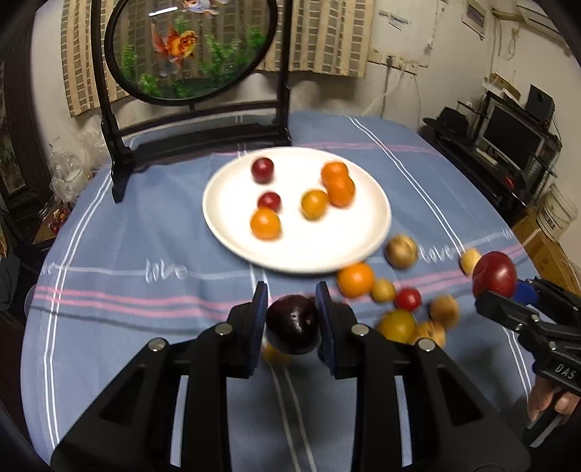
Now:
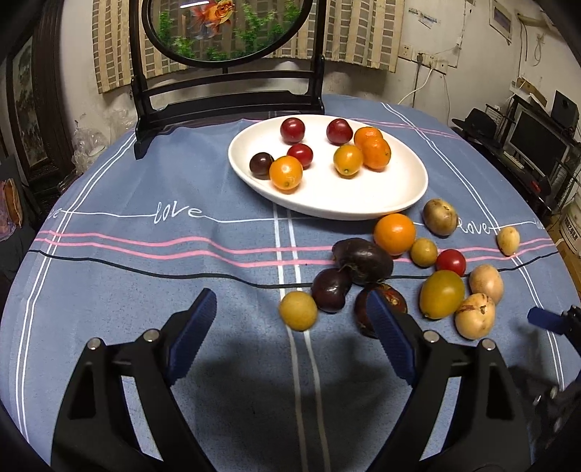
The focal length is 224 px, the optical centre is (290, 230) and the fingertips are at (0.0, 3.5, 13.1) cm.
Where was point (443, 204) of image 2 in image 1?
[404, 241]
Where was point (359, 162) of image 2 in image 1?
[325, 204]
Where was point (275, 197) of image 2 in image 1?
[249, 257]
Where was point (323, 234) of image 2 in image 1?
[294, 285]
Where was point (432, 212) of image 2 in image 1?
[393, 250]
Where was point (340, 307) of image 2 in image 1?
[309, 349]
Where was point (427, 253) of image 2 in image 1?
[385, 294]
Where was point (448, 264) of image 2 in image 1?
[404, 302]
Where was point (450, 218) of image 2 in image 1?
[409, 255]
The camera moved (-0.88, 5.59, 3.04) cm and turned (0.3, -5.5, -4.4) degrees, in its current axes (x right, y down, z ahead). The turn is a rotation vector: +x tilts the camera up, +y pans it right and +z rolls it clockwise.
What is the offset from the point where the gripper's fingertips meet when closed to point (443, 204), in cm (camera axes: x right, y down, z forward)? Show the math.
Match in image 1: (404, 241)
Lens distortion: too large to triangulate
Depth by eye ≈ 21.1 cm
Right of the camera ≈ 17.5 cm
Down from the camera ≈ -2.9 cm
Offset = (right, down, depth) − fingertips = (17.5, -2.9, 21.1) − (0.0, 3.5, 13.1) = (17.5, -6.4, 8.0) cm
Between the fingers? no
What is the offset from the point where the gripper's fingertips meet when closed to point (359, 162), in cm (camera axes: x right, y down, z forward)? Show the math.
Match in image 1: (325, 204)
Lens distortion: too large to triangulate
Depth by eye ≈ 24.9 cm
Right of the camera ≈ 8.3 cm
Down from the camera ≈ -8.1 cm
Offset = (right, down, depth) − fingertips = (8.3, -8.1, 24.9) − (0.0, 3.5, 13.1) = (8.3, -11.6, 11.8) cm
Between the fingers? no
